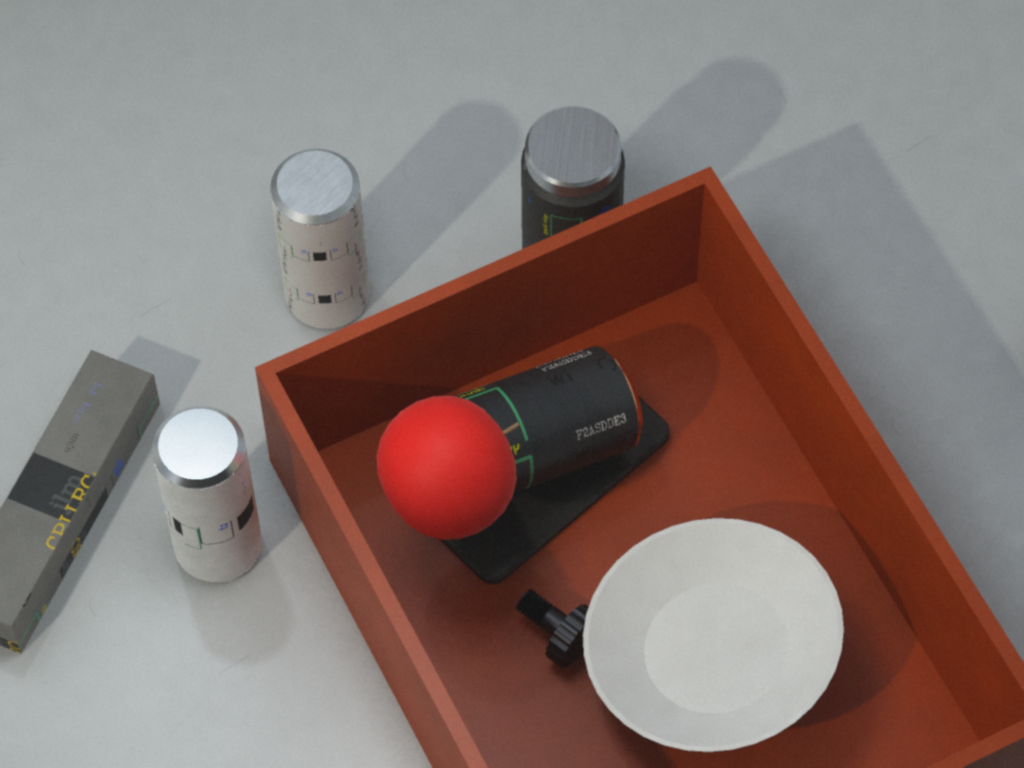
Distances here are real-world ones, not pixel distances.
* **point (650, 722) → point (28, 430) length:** 0.43 m.
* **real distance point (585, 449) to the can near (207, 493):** 0.23 m.
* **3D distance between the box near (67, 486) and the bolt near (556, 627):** 0.30 m.
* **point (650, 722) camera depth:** 1.90 m.
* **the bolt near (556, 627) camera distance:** 1.95 m.
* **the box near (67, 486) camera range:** 1.98 m.
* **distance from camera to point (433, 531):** 1.87 m.
